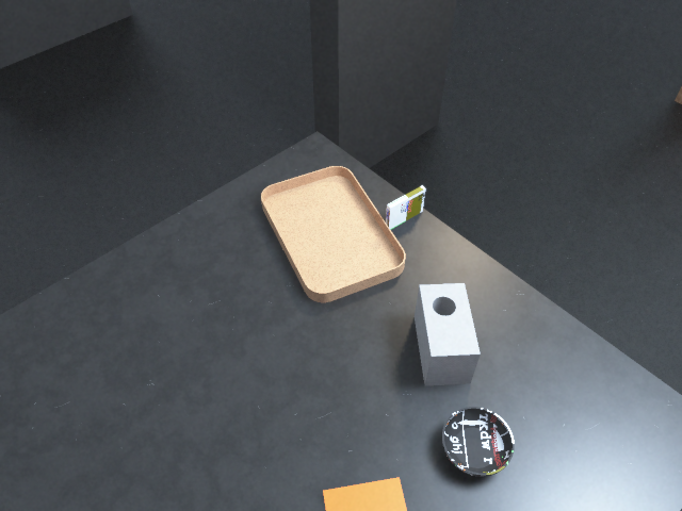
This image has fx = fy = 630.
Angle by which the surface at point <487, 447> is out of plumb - 90 degrees
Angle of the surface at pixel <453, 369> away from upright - 0 degrees
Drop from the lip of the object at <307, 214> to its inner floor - 0.8 in
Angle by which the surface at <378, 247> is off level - 0 degrees
